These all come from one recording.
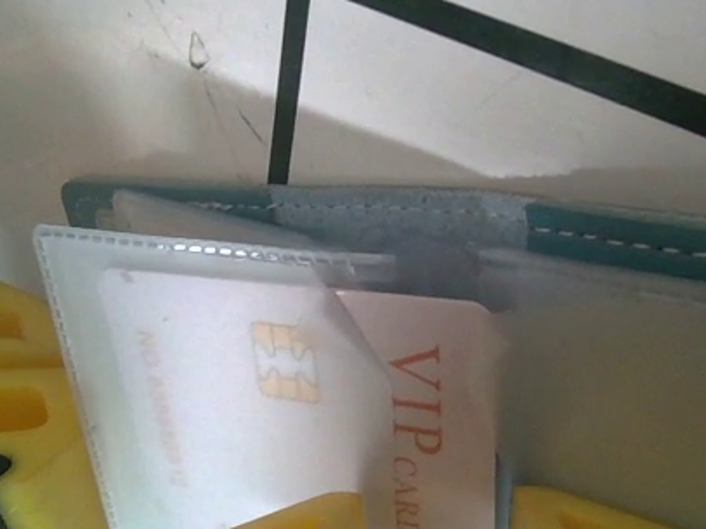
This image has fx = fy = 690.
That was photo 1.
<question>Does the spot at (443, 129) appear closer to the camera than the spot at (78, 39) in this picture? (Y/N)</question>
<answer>Y</answer>
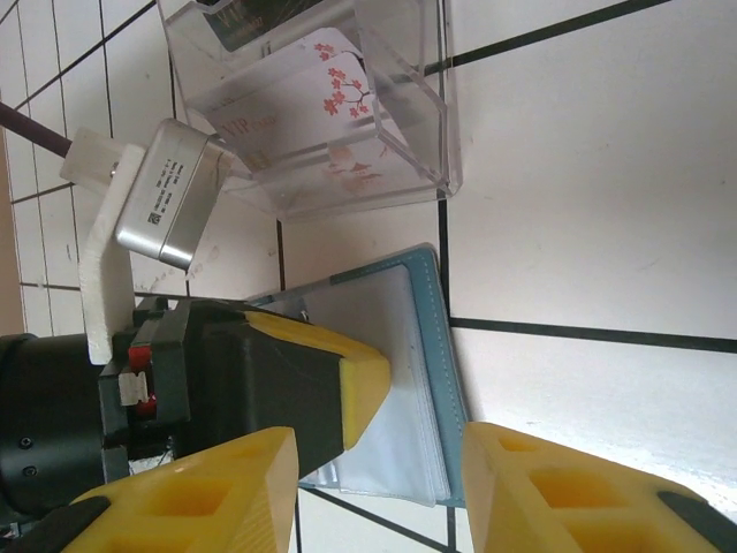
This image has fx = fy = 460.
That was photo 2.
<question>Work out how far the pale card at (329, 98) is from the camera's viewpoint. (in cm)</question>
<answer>16.1</answer>
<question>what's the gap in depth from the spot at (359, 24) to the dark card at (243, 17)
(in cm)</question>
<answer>3.9</answer>
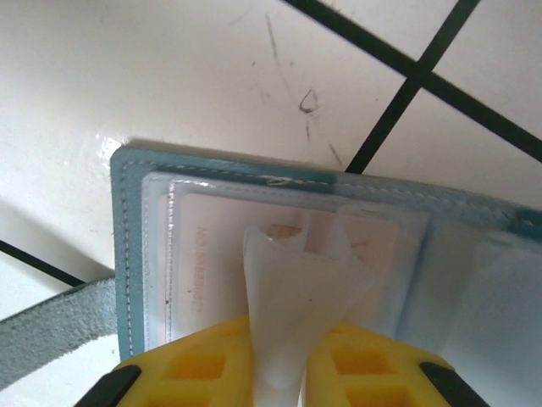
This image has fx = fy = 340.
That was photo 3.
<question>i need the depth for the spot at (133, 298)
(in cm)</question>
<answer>10.0</answer>
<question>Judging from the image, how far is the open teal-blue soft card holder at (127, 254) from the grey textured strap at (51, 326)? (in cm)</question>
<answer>3.8</answer>
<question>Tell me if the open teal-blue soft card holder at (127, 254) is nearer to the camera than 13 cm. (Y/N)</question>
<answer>Y</answer>
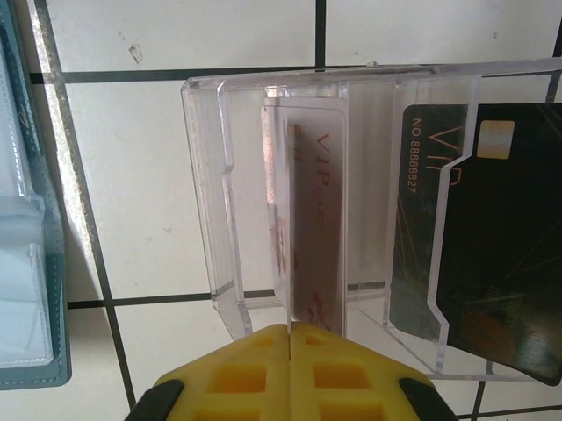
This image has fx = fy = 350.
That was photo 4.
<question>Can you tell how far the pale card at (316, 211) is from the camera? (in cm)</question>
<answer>9.2</answer>
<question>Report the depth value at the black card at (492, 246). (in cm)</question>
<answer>10.7</answer>
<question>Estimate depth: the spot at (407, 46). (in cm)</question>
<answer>13.6</answer>
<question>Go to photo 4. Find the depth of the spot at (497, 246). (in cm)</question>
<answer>10.7</answer>
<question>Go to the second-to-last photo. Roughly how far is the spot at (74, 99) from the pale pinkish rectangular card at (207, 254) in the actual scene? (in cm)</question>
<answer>5.2</answer>
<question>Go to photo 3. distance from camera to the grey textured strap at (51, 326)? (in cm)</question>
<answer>10.3</answer>
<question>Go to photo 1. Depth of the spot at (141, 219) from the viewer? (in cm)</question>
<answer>11.8</answer>
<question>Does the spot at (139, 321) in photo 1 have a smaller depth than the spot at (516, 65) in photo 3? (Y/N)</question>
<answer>N</answer>
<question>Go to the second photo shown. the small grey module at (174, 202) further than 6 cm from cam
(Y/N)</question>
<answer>Y</answer>
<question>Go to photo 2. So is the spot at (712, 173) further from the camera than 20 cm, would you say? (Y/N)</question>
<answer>N</answer>
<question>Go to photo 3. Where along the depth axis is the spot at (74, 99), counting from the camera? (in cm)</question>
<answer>8.4</answer>
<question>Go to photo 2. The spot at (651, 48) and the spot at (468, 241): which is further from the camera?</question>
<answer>spot at (468, 241)</answer>
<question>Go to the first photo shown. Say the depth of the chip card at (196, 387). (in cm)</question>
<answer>9.7</answer>
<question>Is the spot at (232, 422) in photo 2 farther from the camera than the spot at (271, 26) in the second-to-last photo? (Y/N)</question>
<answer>Y</answer>
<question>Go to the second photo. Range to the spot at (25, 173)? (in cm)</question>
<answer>51.1</answer>
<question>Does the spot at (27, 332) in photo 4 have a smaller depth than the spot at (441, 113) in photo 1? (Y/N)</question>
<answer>N</answer>
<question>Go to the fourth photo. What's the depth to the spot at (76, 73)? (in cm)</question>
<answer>12.9</answer>
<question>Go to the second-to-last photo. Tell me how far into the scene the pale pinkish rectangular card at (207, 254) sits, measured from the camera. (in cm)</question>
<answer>9.1</answer>
